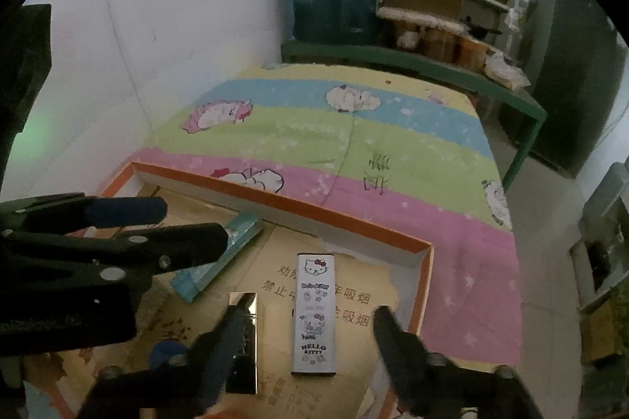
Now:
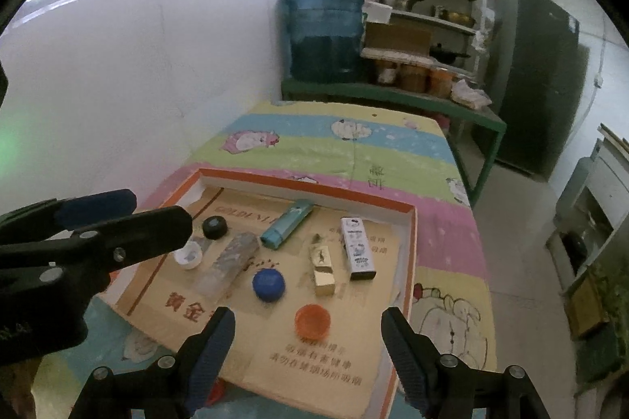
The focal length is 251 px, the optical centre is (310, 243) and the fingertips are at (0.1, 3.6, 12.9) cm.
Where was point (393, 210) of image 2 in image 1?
[393, 246]
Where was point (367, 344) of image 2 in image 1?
out of view
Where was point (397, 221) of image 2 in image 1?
[400, 261]
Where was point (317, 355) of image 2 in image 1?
out of view
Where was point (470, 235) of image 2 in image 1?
[509, 285]
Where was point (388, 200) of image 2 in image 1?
[388, 231]
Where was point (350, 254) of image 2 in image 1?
[297, 332]
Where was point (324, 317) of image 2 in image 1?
out of view
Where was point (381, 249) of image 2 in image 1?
[359, 318]
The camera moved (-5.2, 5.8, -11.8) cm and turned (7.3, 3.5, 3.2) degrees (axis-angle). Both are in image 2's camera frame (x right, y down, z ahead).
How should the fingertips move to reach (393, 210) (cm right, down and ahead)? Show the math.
In image 1: (393, 246)
Lens distortion: small
With the camera's turn undone = (393, 246) rotated by (-7.3, -3.5, -3.2) degrees = (378, 274)
Disparity in y = 274 - 210 = 64 px
Pixels from centre = 274 - 243 = 31 px
Depth = (focal length * move down - pixels from centre * move ahead) / disparity = (251 * 5.8 - 31 * (-11.8)) / 64 = (1455.8 - (-365.8)) / 64 = 1821.6 / 64 = 28.5 cm
Right of the camera: about 9.9 cm
Down from the camera: about -4.0 cm
From the fingertips = (right, down, depth) - fingertips = (9.9, -4.0, 28.5) - (0.1, 3.6, 12.9) = (9.8, -7.6, 15.6) cm
Between the fingers? no
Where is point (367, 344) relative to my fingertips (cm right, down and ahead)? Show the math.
In image 1: out of view, so can't triangulate
Depth by eye: about 19.8 cm
Right of the camera: about 4.9 cm
Down from the camera: about 8.6 cm
From the fingertips = (right, down, depth) - fingertips = (4.9, 8.6, 19.8) - (0.1, 3.6, 12.9) = (4.8, 5.0, 6.9) cm
Between the fingers? no
